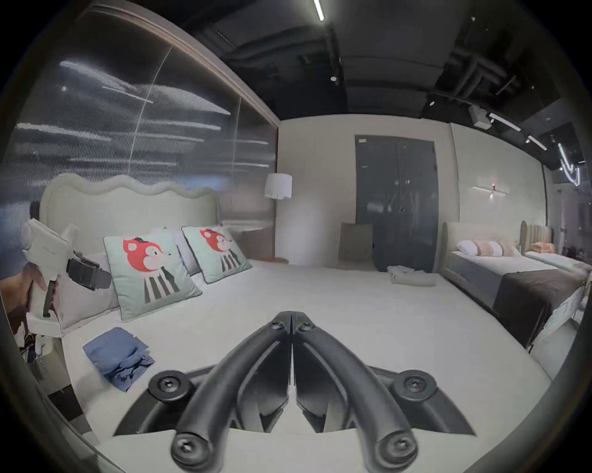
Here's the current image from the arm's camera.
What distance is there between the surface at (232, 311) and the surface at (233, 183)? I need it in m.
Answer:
1.7m
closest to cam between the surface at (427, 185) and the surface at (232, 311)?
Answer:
the surface at (232, 311)
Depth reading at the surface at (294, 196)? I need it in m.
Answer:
2.9m
